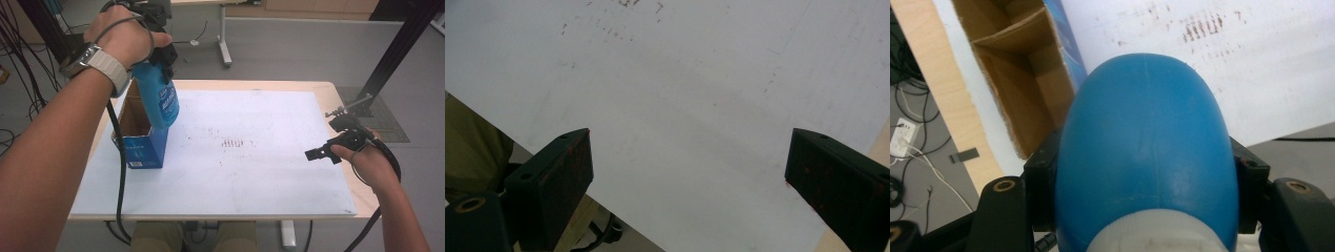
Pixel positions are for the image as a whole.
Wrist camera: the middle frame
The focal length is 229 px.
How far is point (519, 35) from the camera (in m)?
0.339
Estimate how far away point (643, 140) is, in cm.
28.0
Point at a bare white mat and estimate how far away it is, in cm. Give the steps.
Position in the image: (691, 105)
Opposite edges: (495, 125), (882, 125)
Size in pixels = 882 - 495 = 387 px
True size ~ 47.5 cm
Distance from the camera = focal length * true size / size in pixels = 229 * 47.5 / 387 = 28.1 cm
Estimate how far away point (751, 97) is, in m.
0.267
